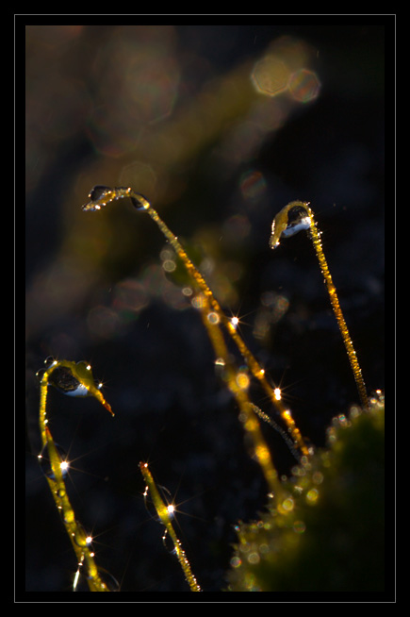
Kindly provide the distance between the curved moss stalk at (201, 284) and the dew drop at (67, 382). [millimetres]
approximately 8 millimeters

For this image, determine the depth of the dew drop at (67, 382). [millimetres]
approximately 27 millimeters

